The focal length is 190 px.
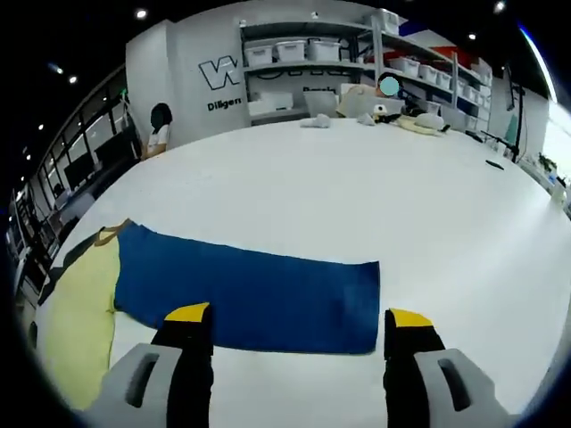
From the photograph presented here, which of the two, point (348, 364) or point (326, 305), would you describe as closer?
point (348, 364)

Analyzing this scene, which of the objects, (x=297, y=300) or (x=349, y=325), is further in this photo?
(x=297, y=300)

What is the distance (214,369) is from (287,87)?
8.748ft

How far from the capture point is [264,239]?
0.222 meters

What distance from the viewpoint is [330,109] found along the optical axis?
136.3 cm

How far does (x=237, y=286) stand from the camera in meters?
0.171

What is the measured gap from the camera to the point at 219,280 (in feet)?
0.583

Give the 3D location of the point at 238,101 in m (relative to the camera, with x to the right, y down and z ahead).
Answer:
(-0.738, -1.590, 2.000)

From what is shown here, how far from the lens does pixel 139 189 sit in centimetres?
43.3

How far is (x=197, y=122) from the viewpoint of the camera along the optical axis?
2.028 meters

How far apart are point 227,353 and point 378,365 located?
120 mm

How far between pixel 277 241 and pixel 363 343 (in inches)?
5.65

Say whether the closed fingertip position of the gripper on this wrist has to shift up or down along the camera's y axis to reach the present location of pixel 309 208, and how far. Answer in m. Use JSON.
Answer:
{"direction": "up", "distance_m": 0.076}

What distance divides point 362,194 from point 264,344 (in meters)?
0.245

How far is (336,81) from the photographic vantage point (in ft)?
6.586

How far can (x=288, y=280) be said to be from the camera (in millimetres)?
174

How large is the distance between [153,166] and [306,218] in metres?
0.767

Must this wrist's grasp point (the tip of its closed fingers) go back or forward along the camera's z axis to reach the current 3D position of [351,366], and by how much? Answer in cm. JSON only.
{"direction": "back", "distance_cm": 2.2}

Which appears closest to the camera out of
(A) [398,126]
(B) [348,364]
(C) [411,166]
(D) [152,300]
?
(B) [348,364]

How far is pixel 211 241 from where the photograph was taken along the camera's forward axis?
0.227m

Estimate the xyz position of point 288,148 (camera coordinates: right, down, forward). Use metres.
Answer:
(-0.019, -0.205, 0.489)

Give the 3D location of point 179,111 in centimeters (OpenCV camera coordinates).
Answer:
(-152.1, -148.0, 180.9)

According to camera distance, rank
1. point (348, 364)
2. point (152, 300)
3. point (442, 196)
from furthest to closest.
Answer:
point (442, 196)
point (152, 300)
point (348, 364)

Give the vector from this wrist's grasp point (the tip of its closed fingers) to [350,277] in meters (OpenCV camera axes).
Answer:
(0.041, -0.004, 0.041)

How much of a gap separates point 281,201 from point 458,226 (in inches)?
10.77

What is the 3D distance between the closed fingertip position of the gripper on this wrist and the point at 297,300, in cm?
3.3

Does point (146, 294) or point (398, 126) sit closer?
point (146, 294)
